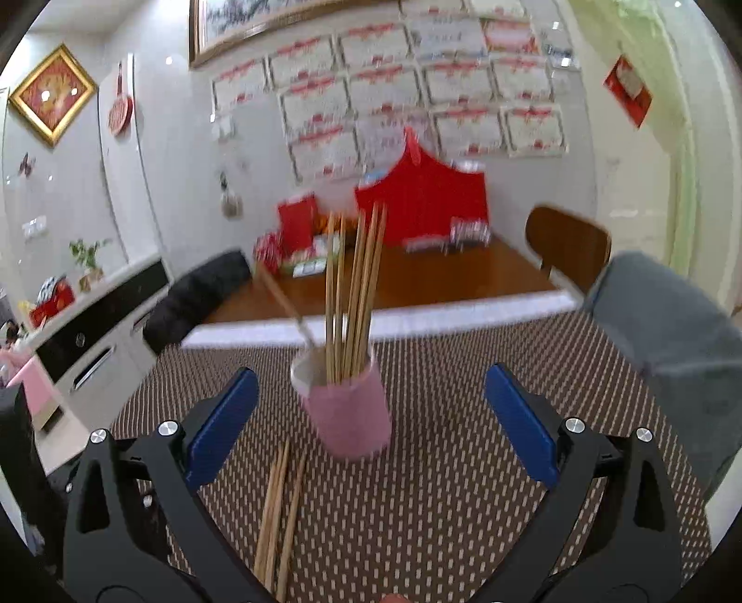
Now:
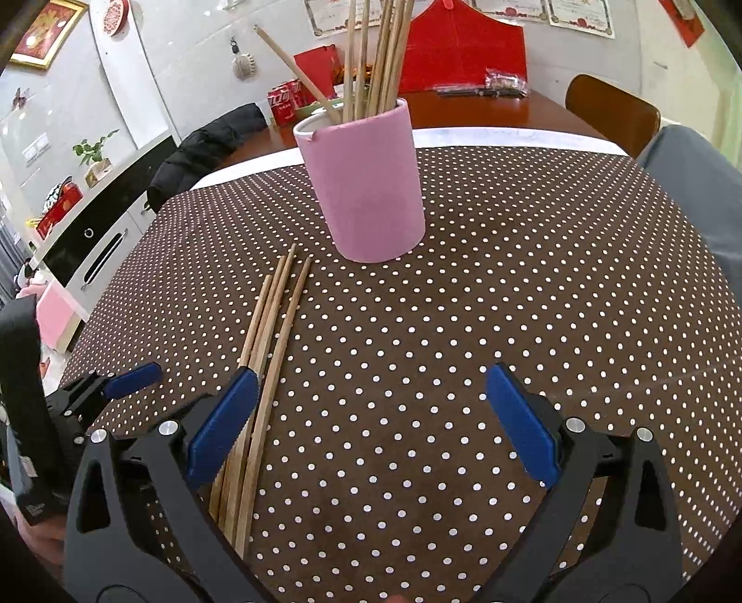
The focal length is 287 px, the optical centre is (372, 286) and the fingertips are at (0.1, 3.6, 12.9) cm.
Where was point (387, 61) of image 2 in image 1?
[360, 309]
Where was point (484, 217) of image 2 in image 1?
[444, 415]
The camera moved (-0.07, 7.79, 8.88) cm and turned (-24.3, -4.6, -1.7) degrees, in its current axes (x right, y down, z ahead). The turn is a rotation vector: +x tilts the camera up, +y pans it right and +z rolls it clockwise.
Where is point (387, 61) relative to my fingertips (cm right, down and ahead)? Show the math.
Same point in image 1: (360, 309)
Lens distortion: too large to triangulate
Depth ≈ 16.5 cm
Right of the camera ≈ 1.2 cm
Down from the camera ≈ -16.8 cm
Offset = (right, down, depth) - fingertips = (1.2, -16.8, 16.5) - (0.1, 3.6, 12.9) = (1.1, -20.4, 3.6) cm
Would the fingertips close on that exact spot? no
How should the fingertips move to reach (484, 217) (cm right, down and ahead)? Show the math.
Same point in image 1: (444, 415)
Lens distortion: too large to triangulate
Depth ≈ 22.8 cm
Right of the camera ≈ 9.7 cm
Down from the camera ≈ -6.0 cm
Offset = (right, down, depth) - fingertips = (9.7, -6.0, 22.8) - (0.1, 3.6, 12.9) = (9.6, -9.6, 9.9) cm
Would the fingertips close on that exact spot? no
